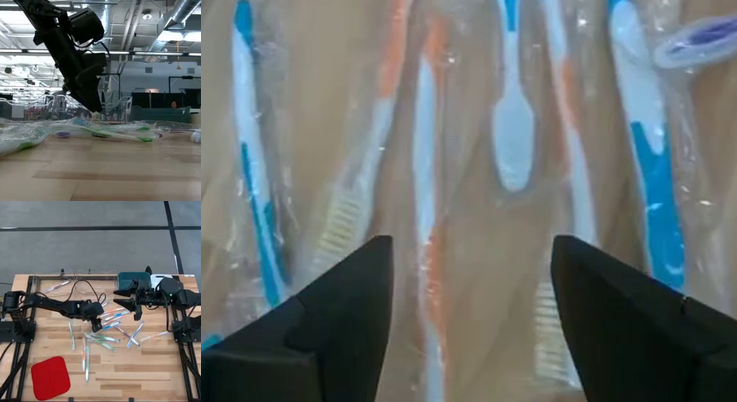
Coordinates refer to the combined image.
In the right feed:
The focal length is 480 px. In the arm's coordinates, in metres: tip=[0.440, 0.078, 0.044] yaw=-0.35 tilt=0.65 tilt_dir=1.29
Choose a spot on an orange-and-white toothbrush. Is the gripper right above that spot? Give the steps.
Orange-and-white toothbrush: at (434, 177)
Spot straight below the gripper: (477, 269)
Error right in the picture ≈ -0.015 m
Error up in the picture ≈ 0.032 m
Picture right, in the arm's axes = (cos(yaw), sin(yaw)) = (cos(-0.35), sin(-0.35)) = (0.939, -0.343)
Picture up, in the arm's axes = (-sin(yaw), cos(yaw)) = (0.343, 0.939)
Move = error right × picture right + error up × picture up = -0.015 × (0.939, -0.343) + 0.032 × (0.343, 0.939) = (-0.003, 0.035) m
Target = tip + move = (0.440, 0.078) + (-0.003, 0.035) = (0.437, 0.113) m
Distance to move = √((-0.003)² + 0.035²) = 0.035 m
Lined up (within 0.02 m)? 0.035 ≥ 0.02, so no
